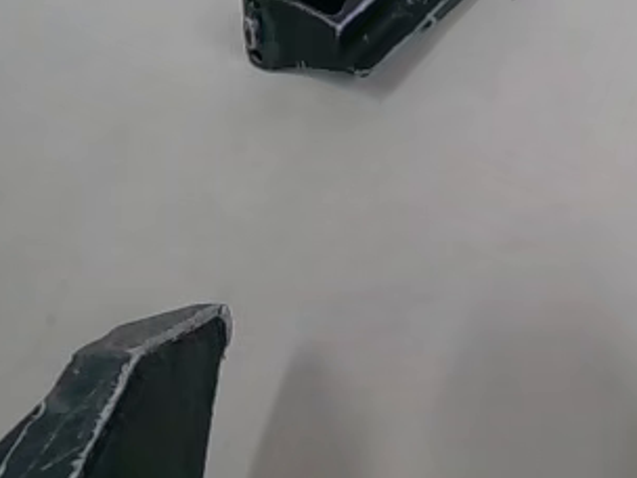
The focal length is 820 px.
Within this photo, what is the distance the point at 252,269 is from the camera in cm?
13.4

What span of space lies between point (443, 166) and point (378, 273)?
26 millimetres

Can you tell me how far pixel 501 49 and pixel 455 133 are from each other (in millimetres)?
24

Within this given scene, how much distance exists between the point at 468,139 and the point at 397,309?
0.126ft

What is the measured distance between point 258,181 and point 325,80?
27 millimetres

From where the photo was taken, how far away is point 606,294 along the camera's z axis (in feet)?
0.41

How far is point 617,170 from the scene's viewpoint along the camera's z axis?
14.0 centimetres

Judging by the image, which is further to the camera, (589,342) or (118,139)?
(118,139)

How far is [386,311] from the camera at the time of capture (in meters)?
0.13

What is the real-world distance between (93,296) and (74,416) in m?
0.07

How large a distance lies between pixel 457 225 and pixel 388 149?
21 millimetres

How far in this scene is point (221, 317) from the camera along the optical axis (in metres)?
0.10

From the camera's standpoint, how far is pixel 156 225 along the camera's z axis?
0.14m

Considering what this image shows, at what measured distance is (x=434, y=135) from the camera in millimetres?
149

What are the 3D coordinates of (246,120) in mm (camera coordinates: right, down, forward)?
(-12, -21, 155)

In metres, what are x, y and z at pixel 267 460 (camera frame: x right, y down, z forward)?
(-0.006, 0.030, 0.115)

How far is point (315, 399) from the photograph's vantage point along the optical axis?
0.12m

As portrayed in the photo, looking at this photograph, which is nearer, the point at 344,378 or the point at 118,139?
the point at 344,378

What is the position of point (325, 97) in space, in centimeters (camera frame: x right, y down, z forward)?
(0.2, -2.6, 15.6)

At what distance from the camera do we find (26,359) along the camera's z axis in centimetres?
12.9
